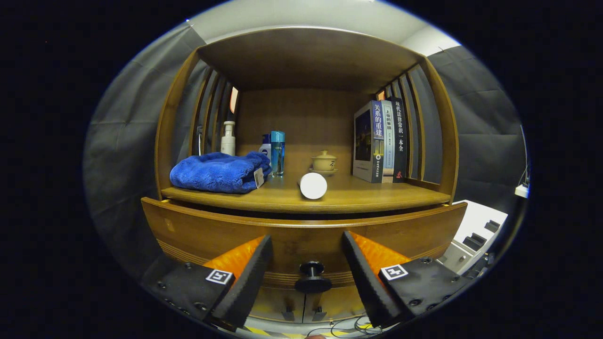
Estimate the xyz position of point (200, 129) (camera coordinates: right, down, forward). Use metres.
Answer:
(-0.274, -0.139, 0.323)

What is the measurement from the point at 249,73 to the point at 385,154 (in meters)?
0.513

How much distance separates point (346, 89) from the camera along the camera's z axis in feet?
1.714

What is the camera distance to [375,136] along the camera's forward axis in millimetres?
355

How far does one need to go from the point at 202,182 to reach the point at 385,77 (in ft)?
1.974

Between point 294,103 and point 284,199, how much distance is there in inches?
19.22

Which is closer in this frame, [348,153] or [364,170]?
[364,170]

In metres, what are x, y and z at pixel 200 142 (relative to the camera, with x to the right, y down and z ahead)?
(-0.273, -0.099, 0.331)

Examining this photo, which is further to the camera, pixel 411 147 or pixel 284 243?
pixel 411 147

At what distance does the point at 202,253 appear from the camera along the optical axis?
15.3 centimetres

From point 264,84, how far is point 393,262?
2.185 feet

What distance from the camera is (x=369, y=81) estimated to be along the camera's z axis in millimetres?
415

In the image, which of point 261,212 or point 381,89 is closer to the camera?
point 261,212

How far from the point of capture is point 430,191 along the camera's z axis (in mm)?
247

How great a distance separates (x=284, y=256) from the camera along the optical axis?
0.151 meters

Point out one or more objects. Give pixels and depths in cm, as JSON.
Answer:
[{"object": "drawer", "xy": [197, 230], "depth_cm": 14.9}, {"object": "tabletop", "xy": [358, 195], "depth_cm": 25.2}, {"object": "white pump bottle", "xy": [228, 139], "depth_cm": 43.1}, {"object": "folded blue towel", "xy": [219, 172], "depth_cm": 21.4}, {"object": "tall blue bottle", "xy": [278, 151], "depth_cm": 44.2}, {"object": "white cylinder", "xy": [313, 186], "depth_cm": 22.3}]

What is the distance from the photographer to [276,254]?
0.151 meters

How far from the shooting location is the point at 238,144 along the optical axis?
0.566 m
